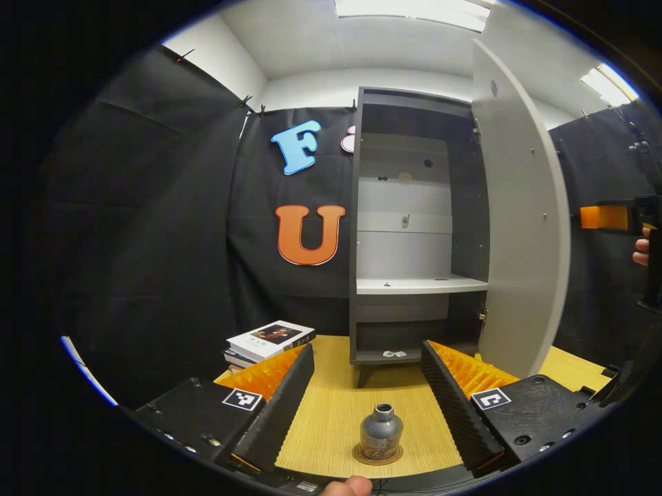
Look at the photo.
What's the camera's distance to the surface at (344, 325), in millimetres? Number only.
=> 900
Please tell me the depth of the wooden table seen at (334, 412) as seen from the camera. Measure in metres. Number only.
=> 0.379
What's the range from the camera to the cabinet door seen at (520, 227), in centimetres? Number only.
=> 33.2
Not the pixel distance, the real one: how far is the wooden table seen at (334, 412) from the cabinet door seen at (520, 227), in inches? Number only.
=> 25.1
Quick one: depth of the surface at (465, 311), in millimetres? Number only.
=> 552
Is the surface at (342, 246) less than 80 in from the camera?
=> Yep.
